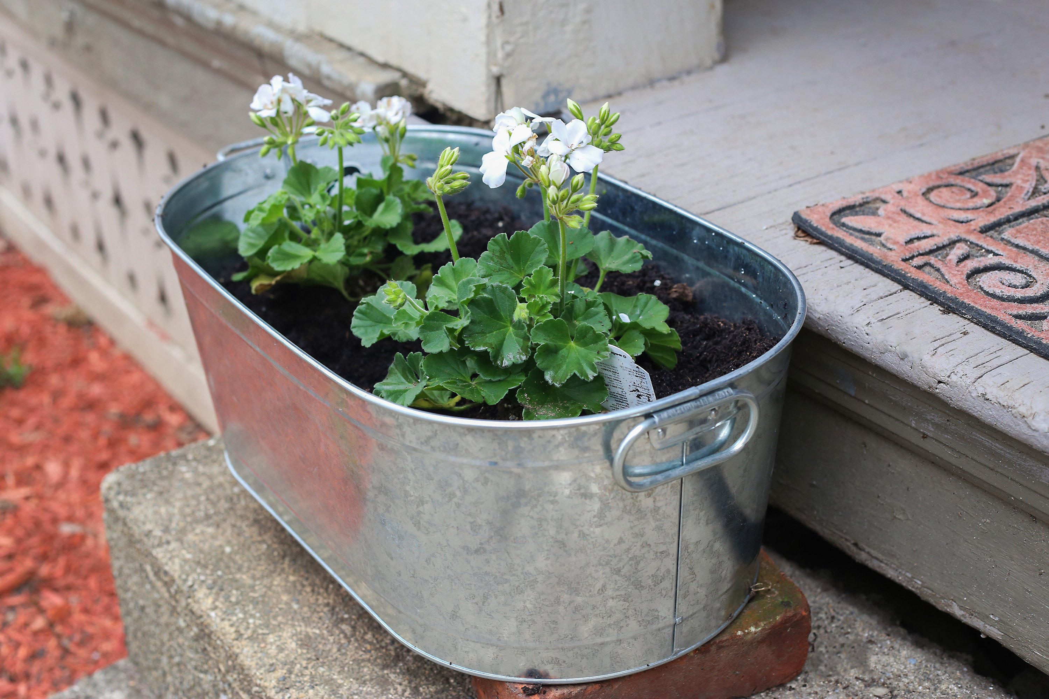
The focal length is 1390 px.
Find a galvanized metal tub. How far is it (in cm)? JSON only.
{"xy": [508, 488], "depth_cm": 95.2}
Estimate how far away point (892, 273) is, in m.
1.152
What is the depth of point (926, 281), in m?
1.136
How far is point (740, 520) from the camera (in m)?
1.040
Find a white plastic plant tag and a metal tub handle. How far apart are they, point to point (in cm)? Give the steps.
White plastic plant tag: pixel (624, 380), depth ~ 103.8 cm
Metal tub handle: pixel (684, 432), depth ~ 94.7 cm
Gap across the image ~ 4.8 cm
Depth gap = 103.8 - 94.7 = 9.1 cm
Total distance = sqrt(gap across the image**2 + depth gap**2) = sqrt(4.8**2 + 9.1**2) = 10.3 cm
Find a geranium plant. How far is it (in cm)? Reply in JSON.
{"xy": [521, 289], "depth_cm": 103.5}
